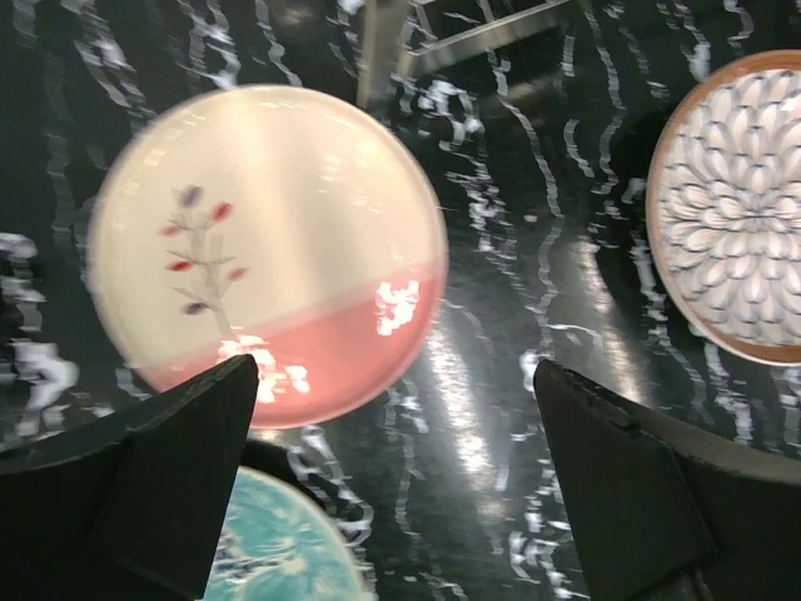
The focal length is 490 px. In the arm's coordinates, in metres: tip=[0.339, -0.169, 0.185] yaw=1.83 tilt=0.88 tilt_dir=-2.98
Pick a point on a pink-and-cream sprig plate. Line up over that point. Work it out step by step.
Pink-and-cream sprig plate: pixel (263, 251)
Spot straight below the gripper: (367, 336)
Error right in the picture ≈ -0.065 m
Error up in the picture ≈ 0.054 m
Picture right, in the arm's axes = (cos(yaw), sin(yaw)) = (cos(1.83), sin(1.83)) = (-0.256, 0.967)
Picture up, in the arm's axes = (-sin(yaw), cos(yaw)) = (-0.967, -0.256)
Move = error right * picture right + error up * picture up = -0.065 * (-0.256, 0.967) + 0.054 * (-0.967, -0.256) = (-0.036, -0.077) m
Goal = tip + move = (0.339, -0.169) + (-0.036, -0.077) = (0.303, -0.246) m
Length of the move = sqrt((-0.036)^2 + (-0.077)^2) = 0.085 m
Lined up before the move (within 0.02 m)? 0.085 >= 0.02, so no
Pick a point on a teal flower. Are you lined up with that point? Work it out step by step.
Teal flower: pixel (282, 551)
Spot straight below the gripper: (367, 336)
Error right in the picture ≈ -0.051 m
Error up in the picture ≈ -0.134 m
Picture right, in the arm's axes = (cos(yaw), sin(yaw)) = (cos(1.83), sin(1.83)) = (-0.256, 0.967)
Picture up, in the arm's axes = (-sin(yaw), cos(yaw)) = (-0.967, -0.256)
Move = error right * picture right + error up * picture up = -0.051 * (-0.256, 0.967) + (-0.134) * (-0.967, -0.256) = (0.143, -0.015) m
Goal = tip + move = (0.339, -0.169) + (0.143, -0.015) = (0.482, -0.184) m
Length of the move = sqrt(0.143^2 + (-0.015)^2) = 0.144 m
Lined up (within 0.02 m)? 0.144 >= 0.02, so no
